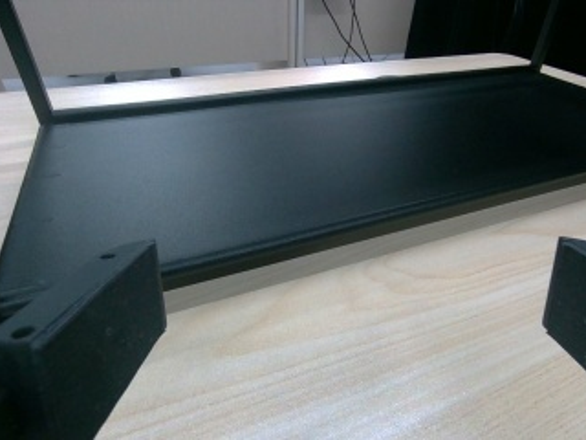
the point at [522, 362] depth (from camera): 0.2 m
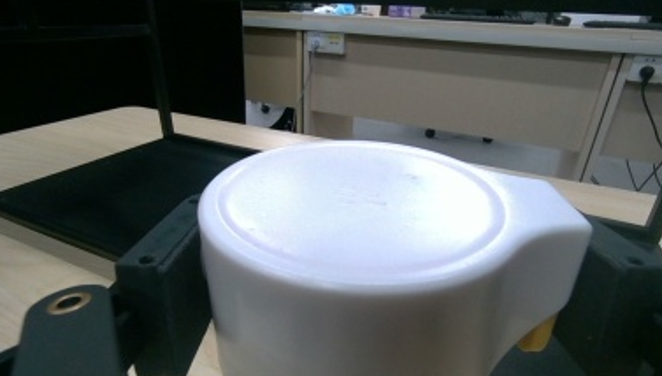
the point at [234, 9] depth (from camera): 1.4 m
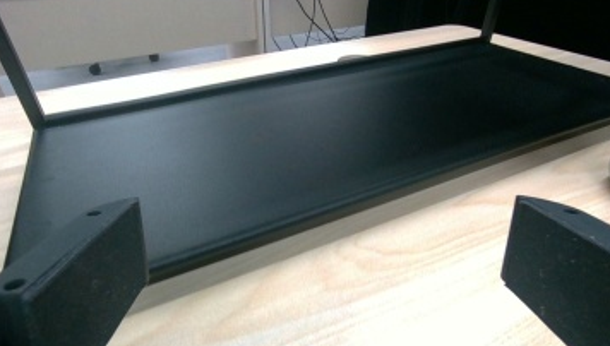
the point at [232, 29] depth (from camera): 1.5 m
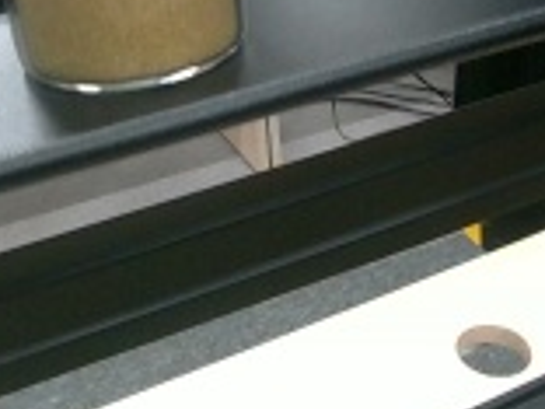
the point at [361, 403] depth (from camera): 0.5 m
